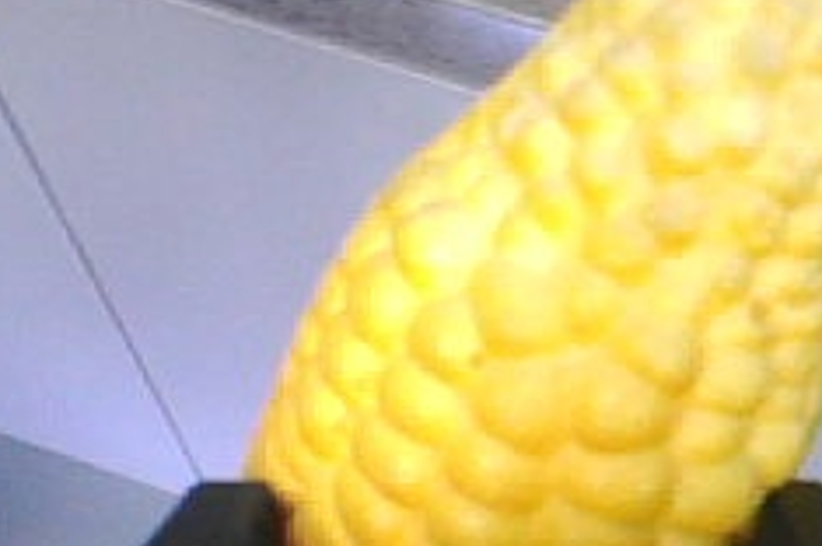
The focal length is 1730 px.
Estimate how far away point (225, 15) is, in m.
0.546
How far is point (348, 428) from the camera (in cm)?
10.8
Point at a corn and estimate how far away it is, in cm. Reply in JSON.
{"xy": [557, 372], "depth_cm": 10.2}
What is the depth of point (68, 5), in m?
0.586
